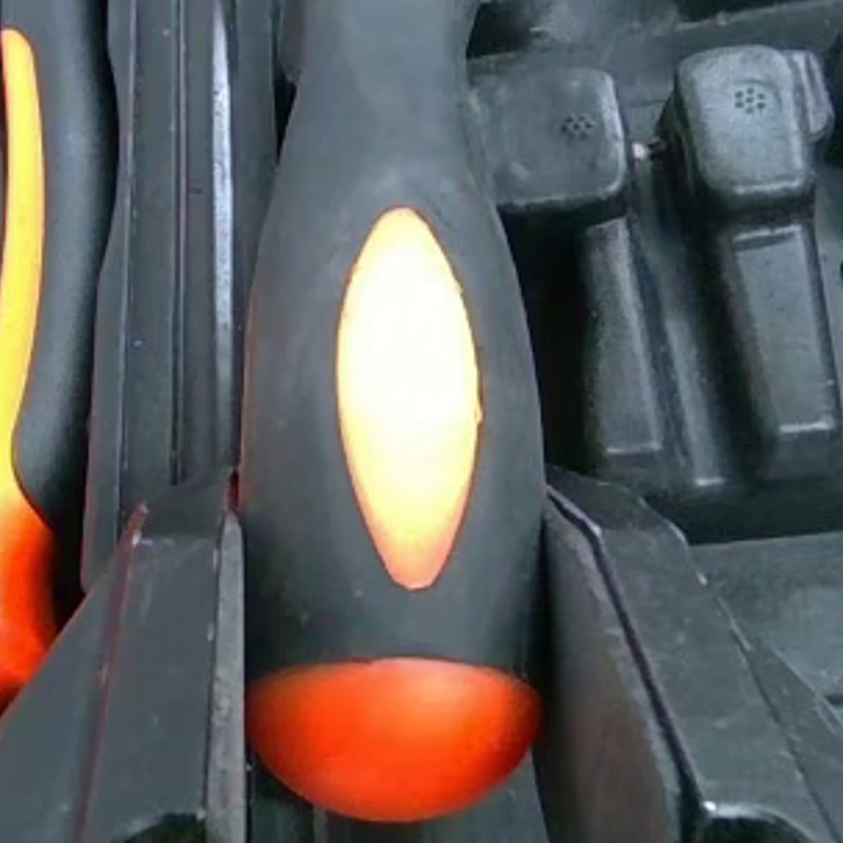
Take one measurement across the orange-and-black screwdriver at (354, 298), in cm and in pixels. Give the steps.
Actual size ≈ 2.2 cm
Edge pixels: (250, 298), (519, 298)
Size in pixels = 519 - 250 = 269 px
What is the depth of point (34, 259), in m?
0.121
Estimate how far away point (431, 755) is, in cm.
7.7
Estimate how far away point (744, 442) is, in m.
0.108
